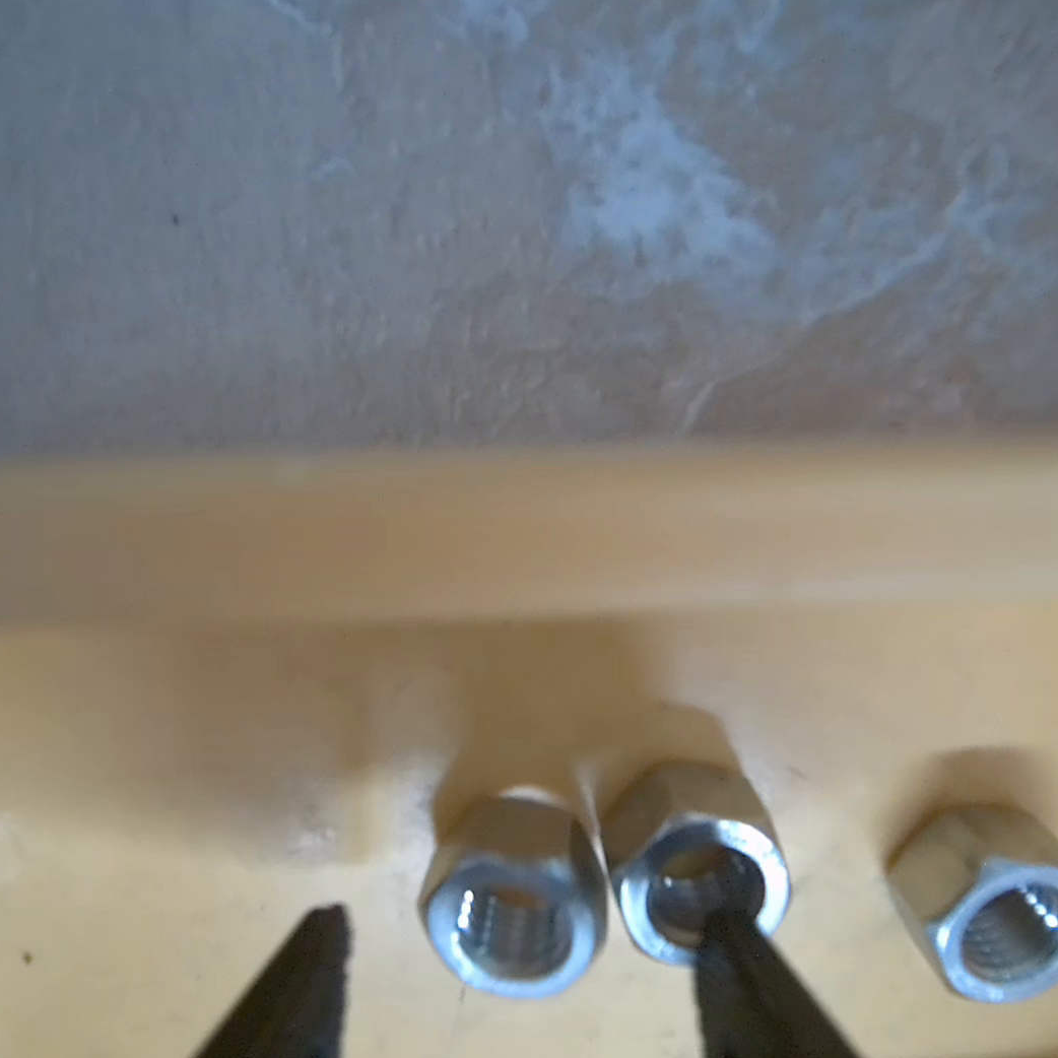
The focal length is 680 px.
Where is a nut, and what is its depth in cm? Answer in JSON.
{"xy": [986, 881], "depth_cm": 9.4}
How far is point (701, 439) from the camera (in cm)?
8.4
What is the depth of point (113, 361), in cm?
8.0
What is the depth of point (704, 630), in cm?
8.8
